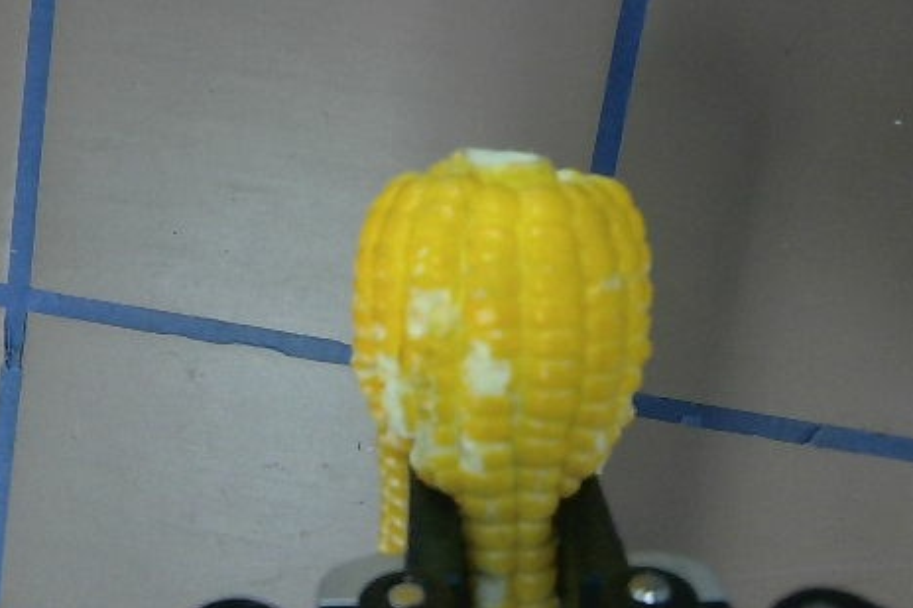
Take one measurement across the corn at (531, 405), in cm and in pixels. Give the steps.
Real size ≈ 4.2 cm
Opposite edges: (369, 401), (631, 408)
Apparent size = √((631 − 369)² + (408 − 401)²) = 262 px
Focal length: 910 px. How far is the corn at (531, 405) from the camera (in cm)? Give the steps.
Depth = focal length × real size ÷ apparent size = 910 × 4.2 ÷ 262 = 14.6 cm
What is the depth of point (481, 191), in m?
0.14
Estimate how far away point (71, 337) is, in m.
0.39
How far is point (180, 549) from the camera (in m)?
0.40
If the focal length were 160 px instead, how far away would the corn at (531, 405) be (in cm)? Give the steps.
Depth = focal length × real size ÷ apparent size = 160 × 4.2 ÷ 262 = 2.6 cm
